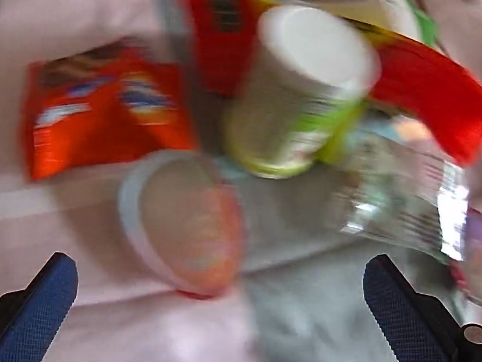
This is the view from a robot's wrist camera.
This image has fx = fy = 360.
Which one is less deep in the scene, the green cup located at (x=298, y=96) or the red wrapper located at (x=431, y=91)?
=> green cup
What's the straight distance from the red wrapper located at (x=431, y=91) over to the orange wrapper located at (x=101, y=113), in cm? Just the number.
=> 17.9
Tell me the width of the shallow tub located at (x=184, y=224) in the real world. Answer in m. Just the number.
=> 0.057
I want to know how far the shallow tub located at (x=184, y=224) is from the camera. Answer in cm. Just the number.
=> 16.2
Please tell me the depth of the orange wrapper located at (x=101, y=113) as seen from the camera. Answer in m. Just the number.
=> 0.169
